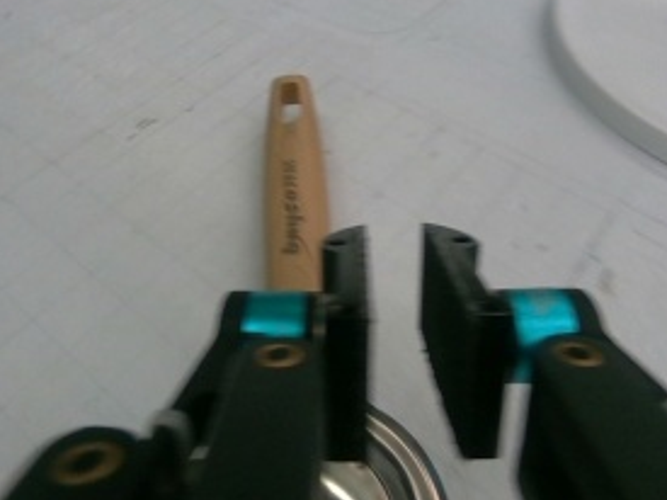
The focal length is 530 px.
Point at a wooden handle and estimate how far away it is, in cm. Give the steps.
Pixel: (294, 180)
Edge pixels: (265, 183), (326, 183)
Apparent size = 326 - 265 = 61 px
True size ≈ 2.2 cm
Distance from the camera = focal length × true size / apparent size = 530 × 2.2 / 61 = 19.1 cm
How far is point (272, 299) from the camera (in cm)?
8.4
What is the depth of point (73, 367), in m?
0.17
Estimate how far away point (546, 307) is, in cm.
7.8
